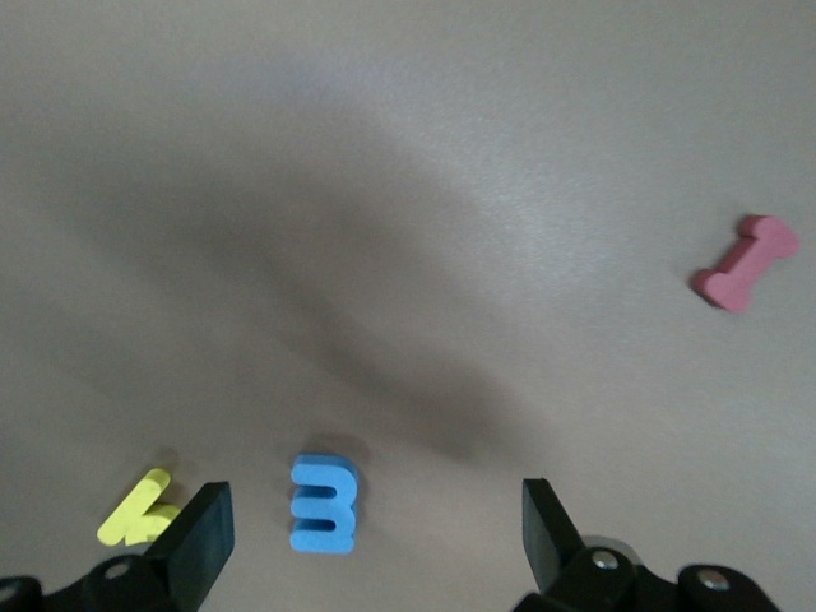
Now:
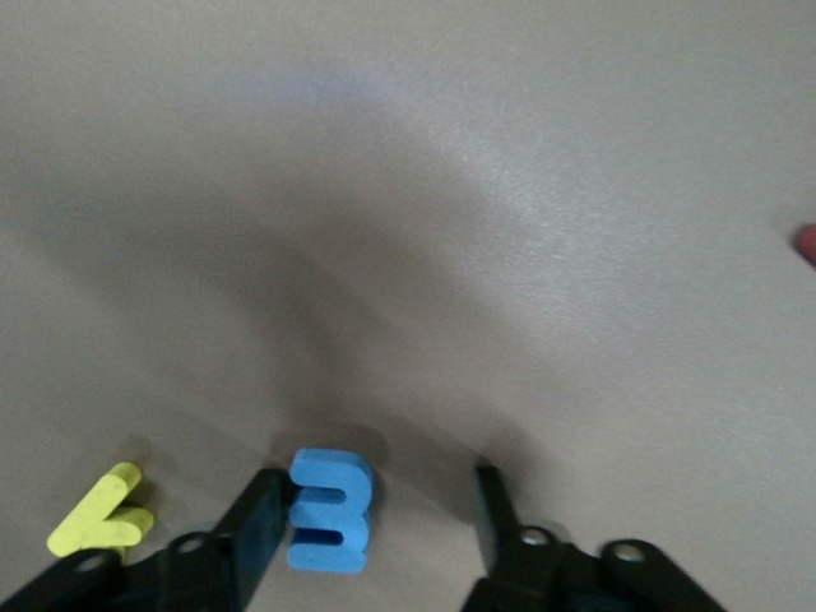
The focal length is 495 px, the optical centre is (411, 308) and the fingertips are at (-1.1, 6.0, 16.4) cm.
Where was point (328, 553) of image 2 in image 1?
[324, 538]
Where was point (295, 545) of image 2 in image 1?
[296, 532]
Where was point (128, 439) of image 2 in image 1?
[159, 448]
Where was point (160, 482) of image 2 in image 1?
[186, 482]
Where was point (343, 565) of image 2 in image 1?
[337, 547]
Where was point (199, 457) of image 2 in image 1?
[217, 462]
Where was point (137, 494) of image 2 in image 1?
[167, 493]
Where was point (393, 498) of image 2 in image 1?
[378, 491]
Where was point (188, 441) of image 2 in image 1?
[207, 450]
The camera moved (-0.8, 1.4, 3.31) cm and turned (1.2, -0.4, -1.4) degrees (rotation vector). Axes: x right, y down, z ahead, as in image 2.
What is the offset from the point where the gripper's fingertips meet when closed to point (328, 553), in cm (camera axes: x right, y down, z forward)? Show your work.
Same point in image 1: (324, 538)
Lens distortion: small
With the camera's turn undone = (324, 538) rotated by (-1.2, 0.4, 1.4) degrees = (321, 548)
Shift in x = 321 - 328 = -7 px, too small to triangulate
Estimated depth: about 14.5 cm
Right of the camera = (x - centre x) * depth / focal length = (328 - 411) * 14.5 / 495 = -2.4 cm
Down from the camera = (y - centre y) * depth / focal length = (553 - 308) * 14.5 / 495 = 7.2 cm
From the fingertips = (right, down, depth) - fingertips = (-2.4, 7.2, 14.5) - (-1.1, 6.0, 16.4) = (-1.3, 1.2, -1.9) cm
Between the fingers? maybe
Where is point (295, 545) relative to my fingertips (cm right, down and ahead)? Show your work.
Same point in image 1: (296, 532)
Lens distortion: small
With the camera's turn undone = (296, 532) rotated by (-1.2, 0.4, 1.4) degrees = (293, 541)
Shift in y = 541 - 545 = -4 px, too small to triangulate
Estimated depth: about 14.5 cm
Right of the camera = (x - centre x) * depth / focal length = (295 - 411) * 14.5 / 495 = -3.4 cm
Down from the camera = (y - centre y) * depth / focal length = (545 - 308) * 14.5 / 495 = 6.9 cm
From the fingertips = (right, down, depth) - fingertips = (-3.4, 6.9, 14.5) - (-1.1, 6.0, 16.4) = (-2.3, 0.9, -1.9) cm
Between the fingers? maybe
